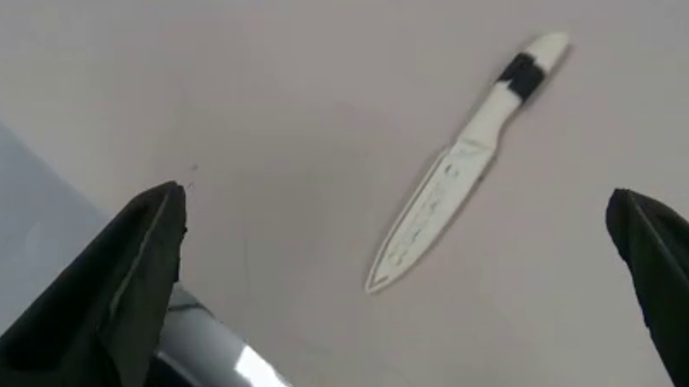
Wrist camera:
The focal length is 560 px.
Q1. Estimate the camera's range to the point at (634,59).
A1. 14.0 inches

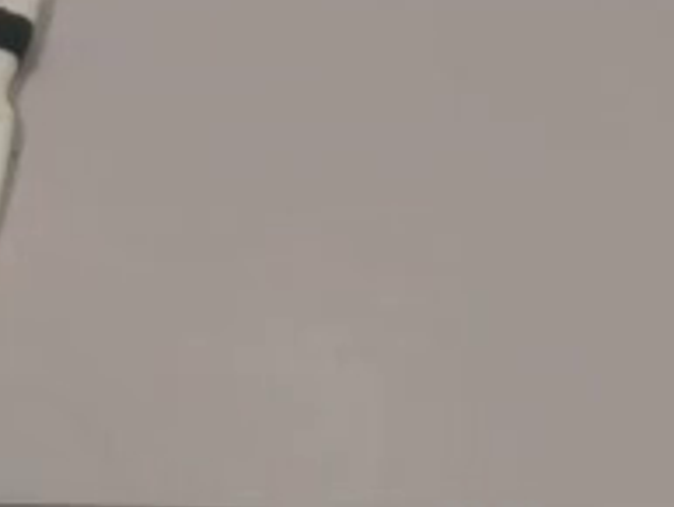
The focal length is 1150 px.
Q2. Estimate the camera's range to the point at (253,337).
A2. 14.8 inches

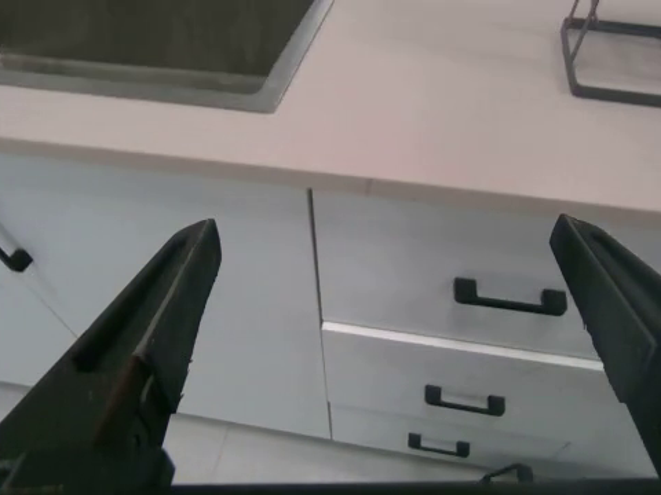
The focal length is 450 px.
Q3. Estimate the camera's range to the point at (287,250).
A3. 16.4 inches

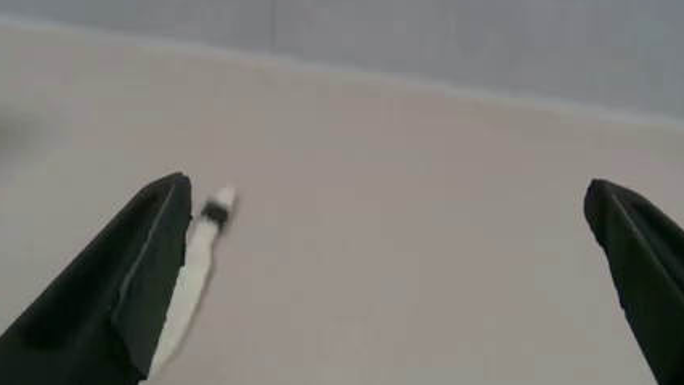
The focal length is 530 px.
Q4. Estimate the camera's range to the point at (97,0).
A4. 29.2 inches

